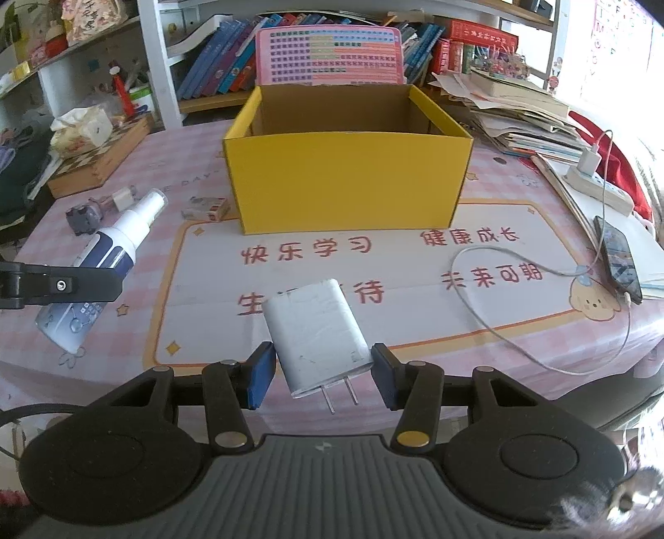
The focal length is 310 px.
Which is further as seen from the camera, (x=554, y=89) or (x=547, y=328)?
(x=554, y=89)

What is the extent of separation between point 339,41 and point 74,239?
2.078ft

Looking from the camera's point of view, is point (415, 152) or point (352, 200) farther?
point (352, 200)

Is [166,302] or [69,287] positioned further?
[166,302]

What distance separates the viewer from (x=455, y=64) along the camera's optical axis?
0.61m

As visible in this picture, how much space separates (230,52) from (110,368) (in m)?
0.69

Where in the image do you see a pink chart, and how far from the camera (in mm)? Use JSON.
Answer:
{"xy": [330, 56], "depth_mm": 542}

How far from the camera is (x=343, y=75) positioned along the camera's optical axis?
563mm

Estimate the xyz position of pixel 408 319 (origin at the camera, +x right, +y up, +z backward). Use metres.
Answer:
(0.079, -0.039, -0.267)

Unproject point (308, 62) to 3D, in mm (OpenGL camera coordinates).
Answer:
(-26, 453, -547)

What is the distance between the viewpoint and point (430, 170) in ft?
0.93

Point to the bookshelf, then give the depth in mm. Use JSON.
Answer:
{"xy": [216, 71], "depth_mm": 594}

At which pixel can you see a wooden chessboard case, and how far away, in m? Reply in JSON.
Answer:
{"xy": [100, 160], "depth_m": 0.441}

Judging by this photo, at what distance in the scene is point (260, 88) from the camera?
39.8cm

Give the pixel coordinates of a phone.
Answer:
(618, 259)

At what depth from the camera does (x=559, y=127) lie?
43.7 cm

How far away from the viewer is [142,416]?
0.06 m

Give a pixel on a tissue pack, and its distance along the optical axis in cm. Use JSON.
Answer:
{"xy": [81, 127], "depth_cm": 42.0}

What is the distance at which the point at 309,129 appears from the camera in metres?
0.45

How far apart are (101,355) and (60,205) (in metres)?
0.41

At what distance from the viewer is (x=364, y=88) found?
0.40 metres

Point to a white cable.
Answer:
(471, 309)

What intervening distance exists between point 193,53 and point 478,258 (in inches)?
30.00
